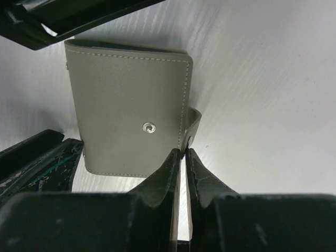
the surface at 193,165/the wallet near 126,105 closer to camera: the surface at 193,165
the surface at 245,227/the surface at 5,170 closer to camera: the surface at 245,227
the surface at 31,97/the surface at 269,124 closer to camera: the surface at 31,97
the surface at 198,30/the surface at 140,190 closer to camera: the surface at 140,190
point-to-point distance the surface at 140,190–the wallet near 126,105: 3 inches
